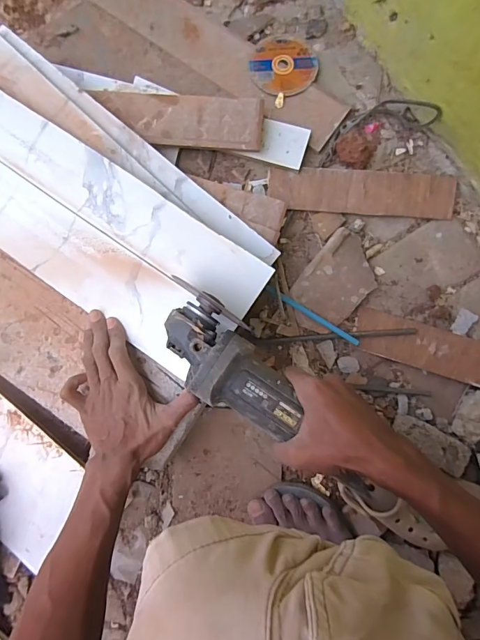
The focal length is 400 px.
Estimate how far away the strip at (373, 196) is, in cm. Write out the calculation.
Edges: (268, 186), (454, 198)
True size ~ 26.8 cm
Apparent size = sqrt((454 - 268)**2 + (198 - 186)**2) = 186 px
Depth = focal length * true size / apparent size = 400 * 26.8 / 186 = 57.6 cm
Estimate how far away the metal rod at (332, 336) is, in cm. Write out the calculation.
Edges: (257, 342), (415, 333)
True size ~ 22.4 cm
Apparent size = sqrt((415 - 257)**2 + (342 - 333)**2) = 158 px
Depth = focal length * true size / apparent size = 400 * 22.4 / 158 = 56.7 cm
